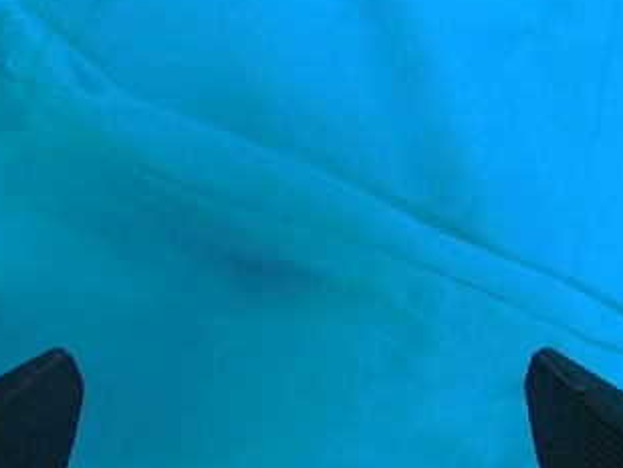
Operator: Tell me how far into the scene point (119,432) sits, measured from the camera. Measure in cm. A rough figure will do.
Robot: 20 centimeters
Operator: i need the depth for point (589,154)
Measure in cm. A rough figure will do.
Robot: 22 centimeters
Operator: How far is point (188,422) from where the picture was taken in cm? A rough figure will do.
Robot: 20 centimeters
